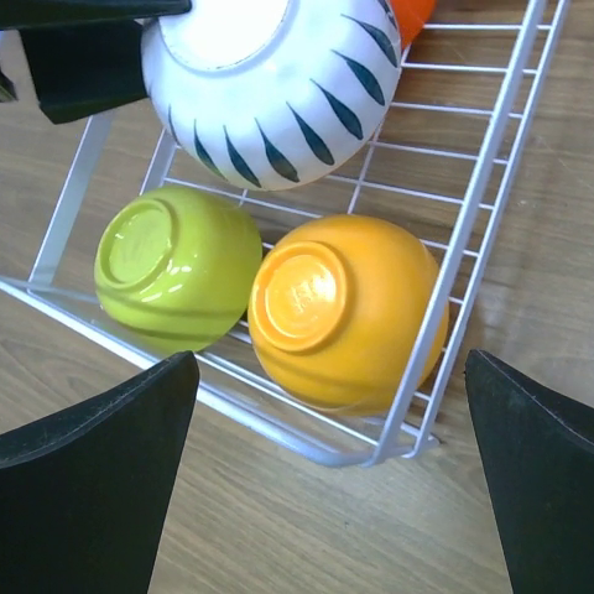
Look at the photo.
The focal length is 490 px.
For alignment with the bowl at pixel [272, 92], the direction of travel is left.
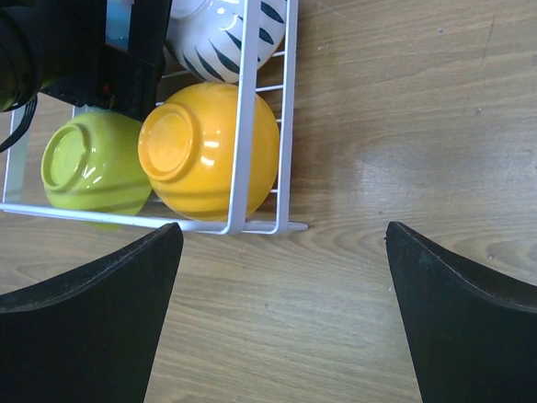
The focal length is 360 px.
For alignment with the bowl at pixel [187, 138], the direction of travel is left.
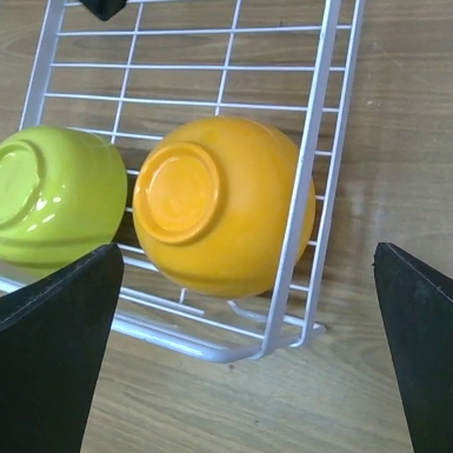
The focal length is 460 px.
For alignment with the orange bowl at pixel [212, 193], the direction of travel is left.
